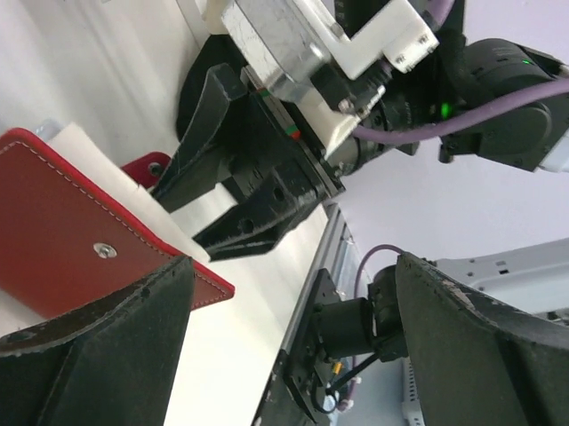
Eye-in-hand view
The separation between the fingertips and the red card holder seen at (x=16, y=215) measures 10.4 cm.
